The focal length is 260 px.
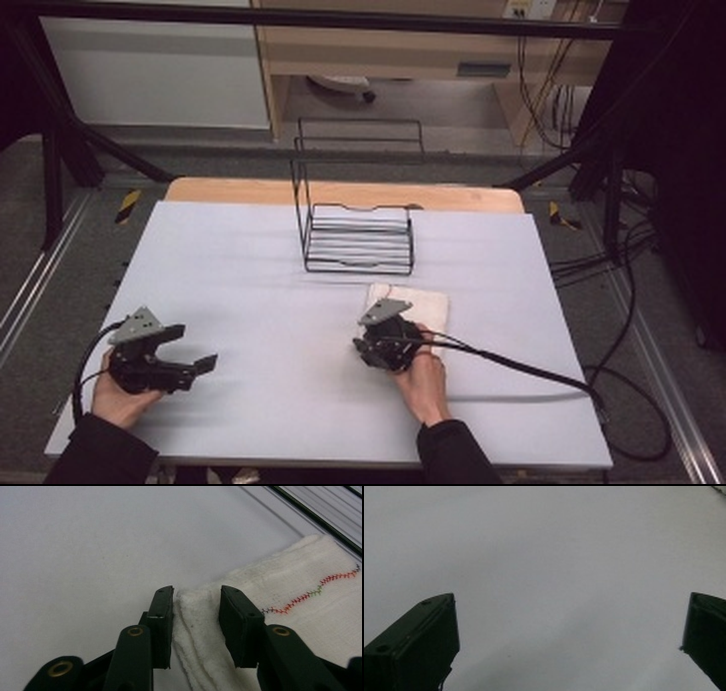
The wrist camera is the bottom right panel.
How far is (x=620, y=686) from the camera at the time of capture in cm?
12.9

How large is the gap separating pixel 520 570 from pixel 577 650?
0.06 m

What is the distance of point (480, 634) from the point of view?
0.14 metres

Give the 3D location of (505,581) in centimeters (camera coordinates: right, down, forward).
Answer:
(-2.3, -0.4, 15.8)

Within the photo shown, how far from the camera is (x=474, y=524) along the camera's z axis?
184mm

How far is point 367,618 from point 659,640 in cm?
15.6

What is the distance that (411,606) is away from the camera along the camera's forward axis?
0.14m

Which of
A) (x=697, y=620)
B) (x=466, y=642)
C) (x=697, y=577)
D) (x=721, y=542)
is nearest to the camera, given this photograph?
(x=697, y=620)

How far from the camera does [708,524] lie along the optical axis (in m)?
0.22

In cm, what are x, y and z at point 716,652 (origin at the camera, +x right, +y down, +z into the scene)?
(5.0, 1.9, 7.8)

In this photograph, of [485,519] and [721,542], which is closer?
[485,519]

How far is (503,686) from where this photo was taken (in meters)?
0.12

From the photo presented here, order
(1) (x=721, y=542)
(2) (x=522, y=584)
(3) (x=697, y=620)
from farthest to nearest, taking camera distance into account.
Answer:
(1) (x=721, y=542), (2) (x=522, y=584), (3) (x=697, y=620)

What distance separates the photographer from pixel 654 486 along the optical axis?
0.817 ft

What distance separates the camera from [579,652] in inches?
5.40

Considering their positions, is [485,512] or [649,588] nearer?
[649,588]

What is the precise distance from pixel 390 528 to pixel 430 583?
0.06 metres

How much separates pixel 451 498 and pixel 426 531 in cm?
3.9

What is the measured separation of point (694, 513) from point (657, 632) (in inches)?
5.44

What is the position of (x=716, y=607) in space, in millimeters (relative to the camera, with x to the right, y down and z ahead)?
(51, 6, 79)

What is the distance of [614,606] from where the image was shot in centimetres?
15.8

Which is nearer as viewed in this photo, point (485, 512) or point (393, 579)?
point (393, 579)
